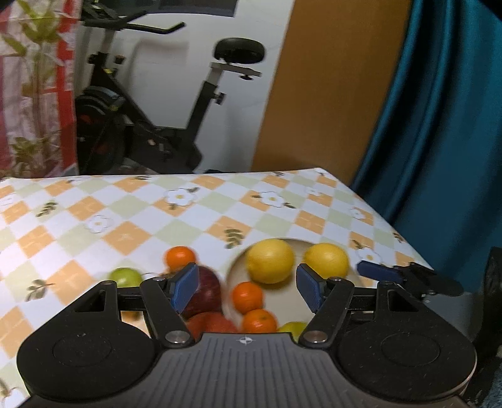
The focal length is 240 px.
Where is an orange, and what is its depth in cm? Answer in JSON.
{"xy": [246, 295], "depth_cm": 24.2}
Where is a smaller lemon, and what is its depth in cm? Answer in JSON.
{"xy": [297, 326], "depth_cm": 20.8}
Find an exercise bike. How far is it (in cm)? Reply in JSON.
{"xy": [114, 131], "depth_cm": 95.2}
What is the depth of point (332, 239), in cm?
40.2
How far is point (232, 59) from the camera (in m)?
0.762
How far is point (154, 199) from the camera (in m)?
0.393
